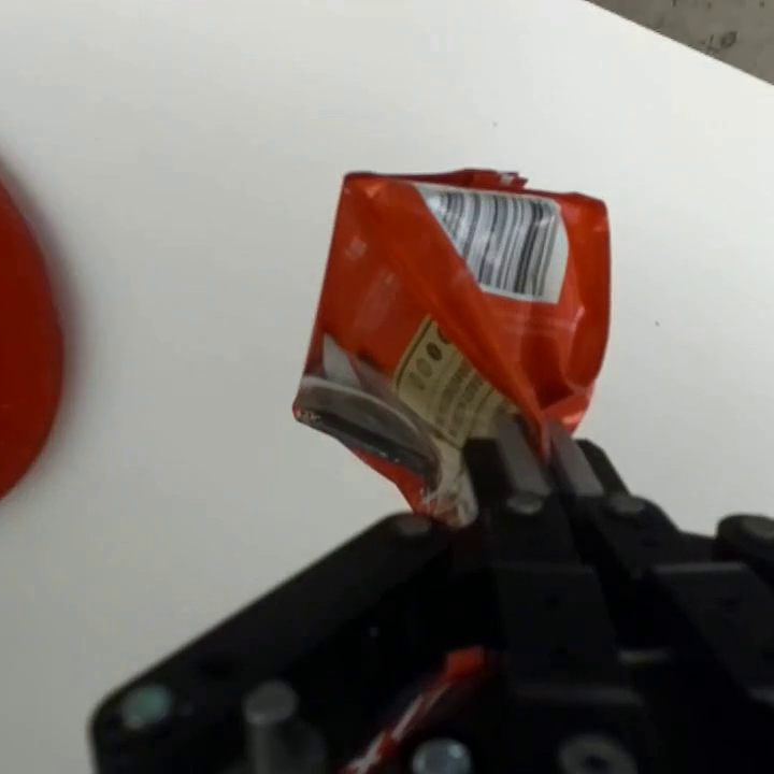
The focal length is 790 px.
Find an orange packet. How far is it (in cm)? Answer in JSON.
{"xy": [461, 310], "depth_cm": 16.2}
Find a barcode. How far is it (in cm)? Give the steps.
Position in the image: (504, 227)
Edges: (484, 288), (494, 193)
Span in the image = √((494 − 484)² + (288 − 193)²) = 96 px
Actual span ≈ 2.1 cm
Distance = focal length × actual span ÷ span in the image = 790 × 2.1 ÷ 96 = 17.3 cm
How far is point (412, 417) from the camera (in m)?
0.179
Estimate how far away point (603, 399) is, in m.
0.397
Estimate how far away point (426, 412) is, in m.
0.175
